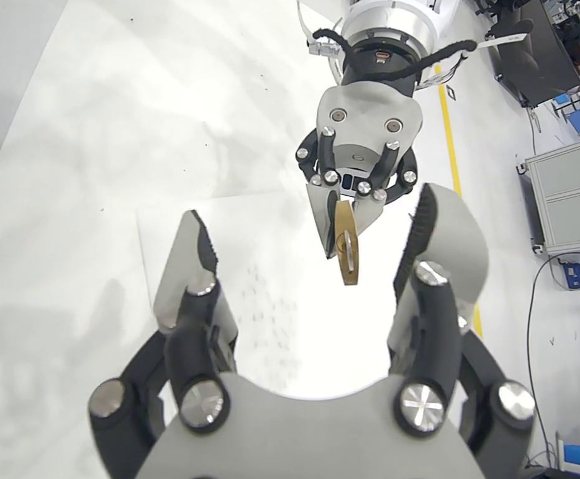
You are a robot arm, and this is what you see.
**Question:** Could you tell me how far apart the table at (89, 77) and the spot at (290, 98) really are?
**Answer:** about 10.6in

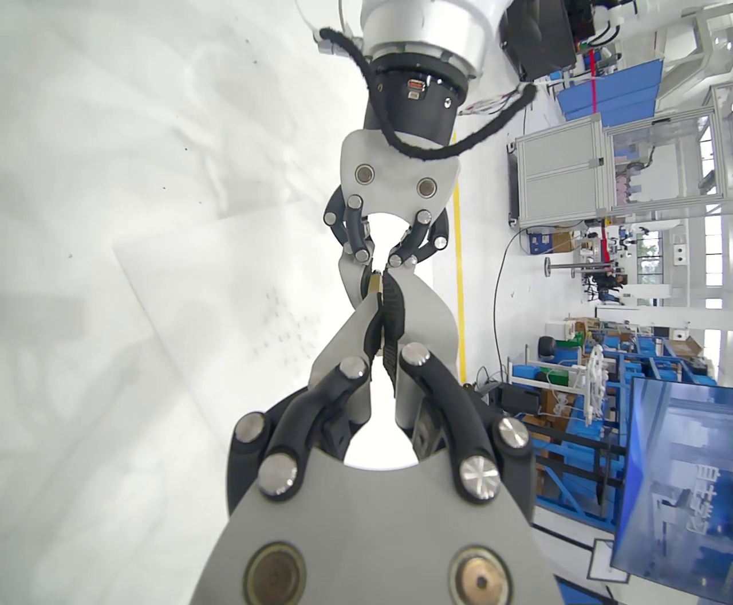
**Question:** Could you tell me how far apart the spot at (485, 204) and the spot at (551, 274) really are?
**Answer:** about 110.2in

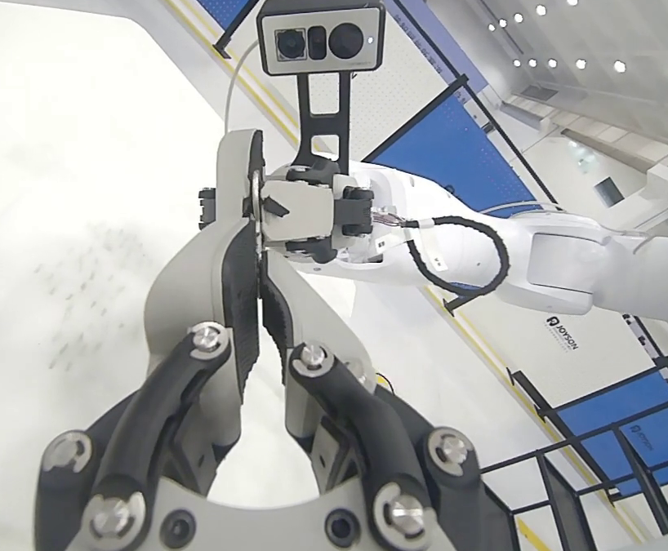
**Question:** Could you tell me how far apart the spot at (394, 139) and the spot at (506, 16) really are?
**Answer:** about 186.7in

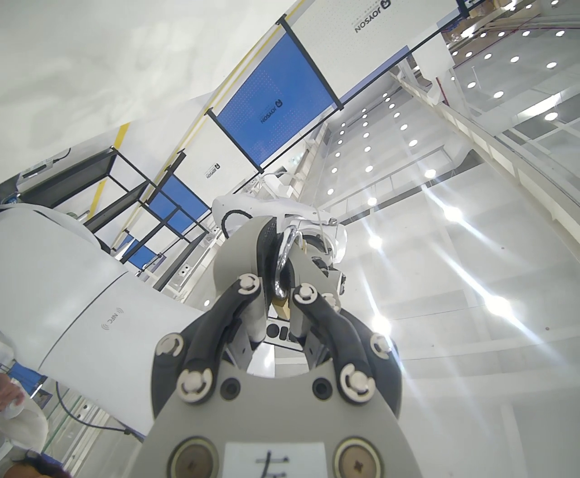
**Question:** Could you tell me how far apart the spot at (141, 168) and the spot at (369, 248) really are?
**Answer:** about 328.1in

